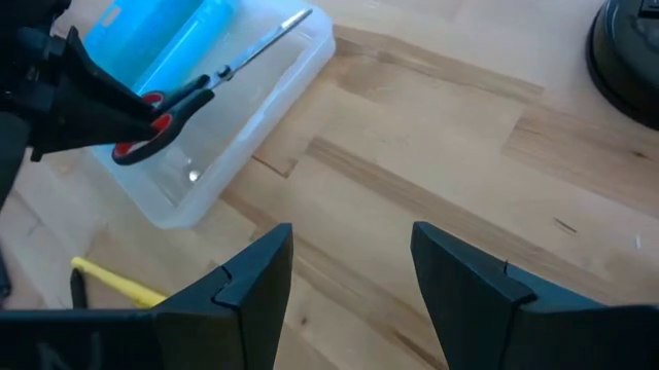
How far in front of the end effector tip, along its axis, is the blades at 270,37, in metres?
Roughly 0.234 m.
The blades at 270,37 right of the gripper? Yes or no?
No.
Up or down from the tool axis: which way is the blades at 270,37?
Up.
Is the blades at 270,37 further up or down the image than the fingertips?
Up.
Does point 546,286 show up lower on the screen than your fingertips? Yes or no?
Yes.
